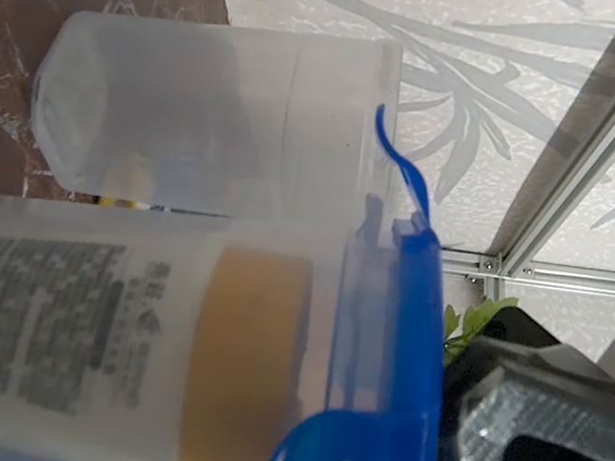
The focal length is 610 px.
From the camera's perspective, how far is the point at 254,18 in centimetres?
57.0

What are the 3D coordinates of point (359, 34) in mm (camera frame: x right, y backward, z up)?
(52, -570, 178)

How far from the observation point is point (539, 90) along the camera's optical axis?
0.608m

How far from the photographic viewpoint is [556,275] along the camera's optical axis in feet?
3.247

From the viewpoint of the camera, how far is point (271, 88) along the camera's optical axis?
0.754ft

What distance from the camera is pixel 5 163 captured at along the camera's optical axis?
9.18 inches

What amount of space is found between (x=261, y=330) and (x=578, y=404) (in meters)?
0.064

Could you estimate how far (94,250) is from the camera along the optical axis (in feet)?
0.412

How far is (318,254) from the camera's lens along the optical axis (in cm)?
12.2

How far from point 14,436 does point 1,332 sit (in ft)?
0.055

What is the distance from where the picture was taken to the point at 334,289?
0.116 metres

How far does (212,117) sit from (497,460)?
0.158 meters

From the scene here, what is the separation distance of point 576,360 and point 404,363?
0.071 m

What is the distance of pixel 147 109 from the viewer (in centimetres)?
23.5

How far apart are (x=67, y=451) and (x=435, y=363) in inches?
2.52

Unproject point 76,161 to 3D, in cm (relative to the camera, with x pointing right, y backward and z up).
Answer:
(-9.0, -25.1, 2.7)

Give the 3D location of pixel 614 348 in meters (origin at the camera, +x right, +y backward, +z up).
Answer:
(0.097, -0.187, -0.034)
